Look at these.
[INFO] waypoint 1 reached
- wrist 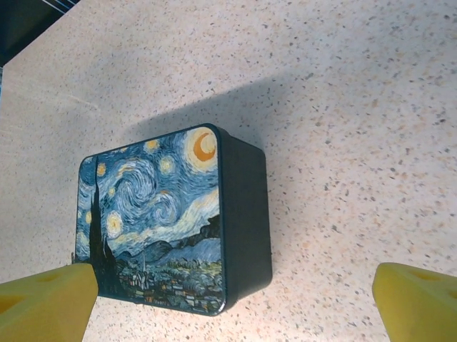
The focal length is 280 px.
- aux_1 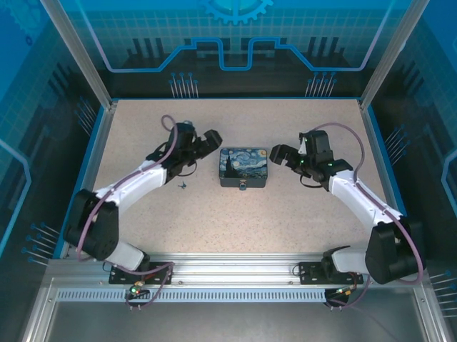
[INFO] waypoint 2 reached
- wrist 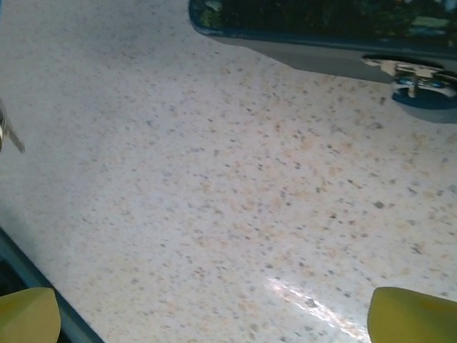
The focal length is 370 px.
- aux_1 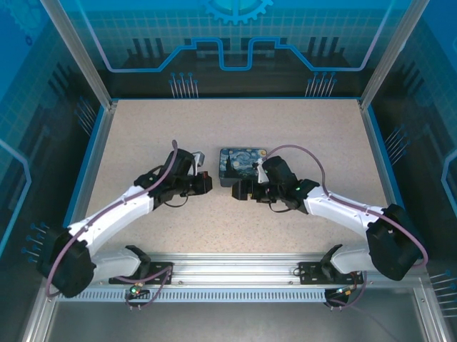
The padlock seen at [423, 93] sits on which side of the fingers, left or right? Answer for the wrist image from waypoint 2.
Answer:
Looks like right.
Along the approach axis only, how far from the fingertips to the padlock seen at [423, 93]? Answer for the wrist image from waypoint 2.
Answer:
About 62 mm along the axis.
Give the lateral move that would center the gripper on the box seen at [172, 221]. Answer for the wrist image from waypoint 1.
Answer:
Maybe 44 mm left.
